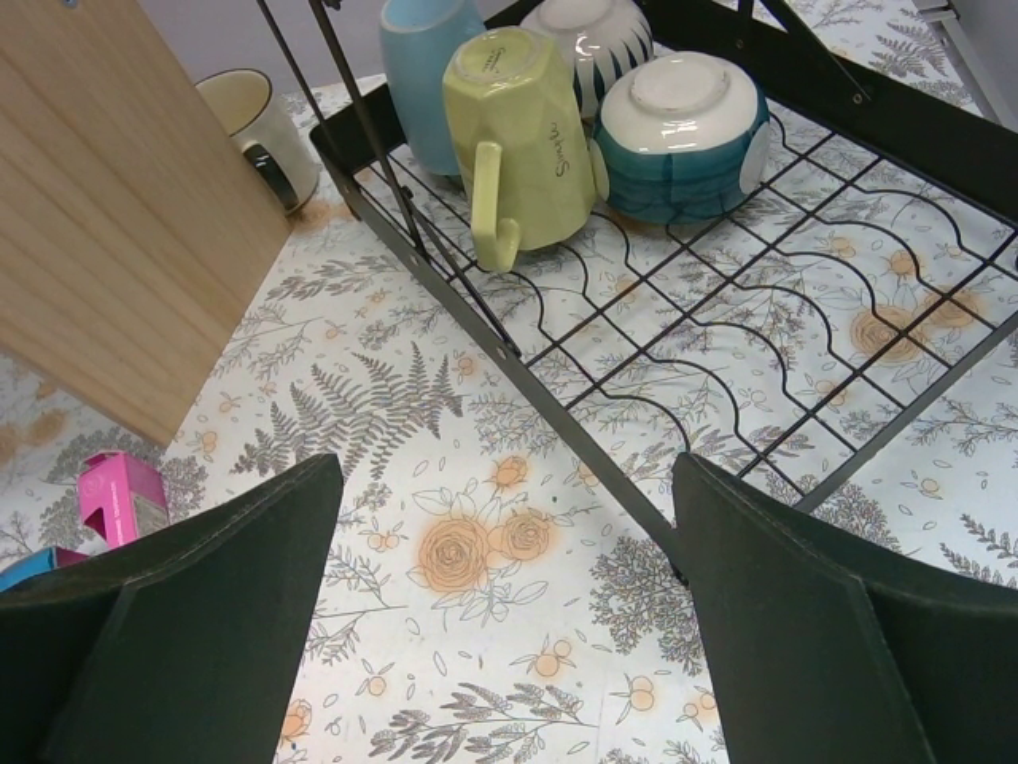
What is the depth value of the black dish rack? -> roughly 0.374 m
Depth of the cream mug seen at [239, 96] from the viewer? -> roughly 0.466 m
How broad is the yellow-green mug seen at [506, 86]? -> roughly 0.074 m
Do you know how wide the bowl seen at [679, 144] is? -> roughly 0.104 m
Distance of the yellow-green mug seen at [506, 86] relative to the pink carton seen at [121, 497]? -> roughly 0.319 m
